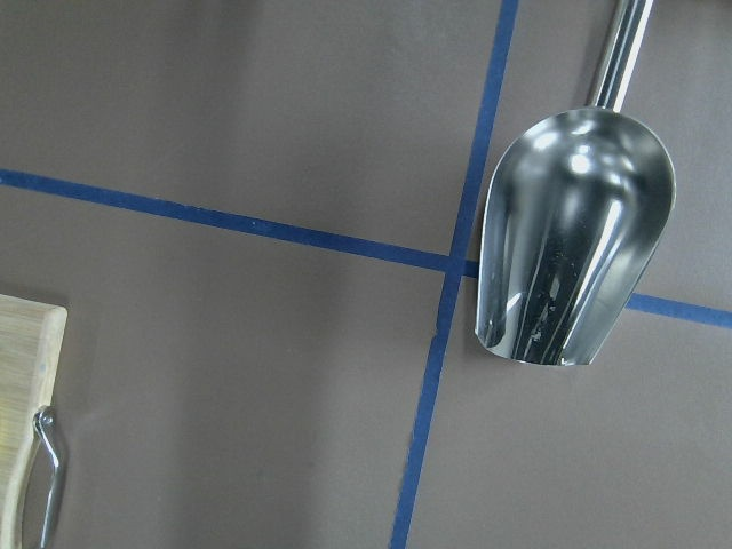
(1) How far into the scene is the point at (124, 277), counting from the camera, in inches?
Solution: roughly 13.0in
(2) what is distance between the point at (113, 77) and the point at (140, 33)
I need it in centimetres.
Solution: roughly 3.1cm
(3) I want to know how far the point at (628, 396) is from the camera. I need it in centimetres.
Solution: roughly 32.3cm
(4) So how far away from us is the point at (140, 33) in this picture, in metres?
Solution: roughly 0.325m
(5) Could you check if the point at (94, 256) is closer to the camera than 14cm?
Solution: no
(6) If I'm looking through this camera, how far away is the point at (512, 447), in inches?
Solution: roughly 12.8in
